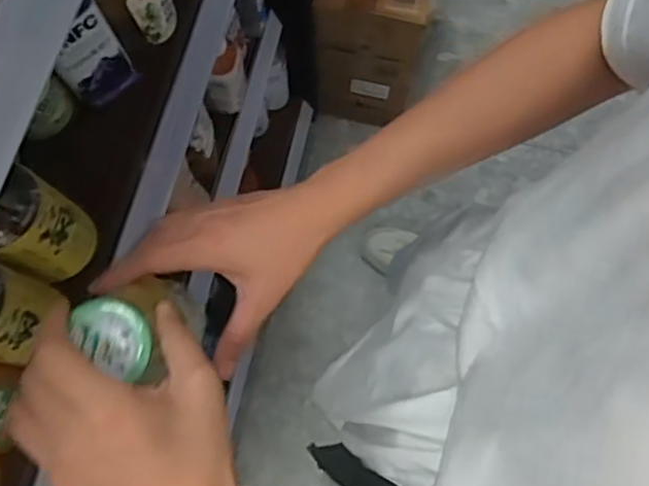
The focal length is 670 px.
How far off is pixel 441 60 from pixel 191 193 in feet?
3.085

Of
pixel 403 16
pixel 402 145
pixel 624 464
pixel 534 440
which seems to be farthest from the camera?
pixel 403 16

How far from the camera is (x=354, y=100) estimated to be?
4.734 feet

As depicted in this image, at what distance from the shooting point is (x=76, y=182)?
33.56 inches

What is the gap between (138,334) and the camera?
1.209 ft

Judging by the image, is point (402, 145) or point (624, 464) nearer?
point (624, 464)

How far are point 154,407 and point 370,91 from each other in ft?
3.706

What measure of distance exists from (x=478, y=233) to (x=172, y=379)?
244mm

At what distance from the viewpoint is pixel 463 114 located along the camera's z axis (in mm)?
406

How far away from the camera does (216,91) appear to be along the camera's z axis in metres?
0.901

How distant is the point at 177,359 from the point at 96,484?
0.066 metres

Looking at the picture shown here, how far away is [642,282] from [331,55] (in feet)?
3.403

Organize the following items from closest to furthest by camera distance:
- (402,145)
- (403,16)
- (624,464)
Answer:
(624,464) < (402,145) < (403,16)

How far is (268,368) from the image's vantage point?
1.388 metres

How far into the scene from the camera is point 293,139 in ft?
4.713

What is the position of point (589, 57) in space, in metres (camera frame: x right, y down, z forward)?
(0.159, -0.111, 0.377)

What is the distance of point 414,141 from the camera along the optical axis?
0.418m

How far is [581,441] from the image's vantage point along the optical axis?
0.230m

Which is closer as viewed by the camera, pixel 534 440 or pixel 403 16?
pixel 534 440

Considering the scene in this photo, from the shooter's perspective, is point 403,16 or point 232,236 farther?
point 403,16

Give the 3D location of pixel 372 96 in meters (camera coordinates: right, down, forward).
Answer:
(0.105, -0.321, 1.414)

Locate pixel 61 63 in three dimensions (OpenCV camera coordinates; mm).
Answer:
(-223, -155, 568)

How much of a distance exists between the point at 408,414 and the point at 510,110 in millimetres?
193
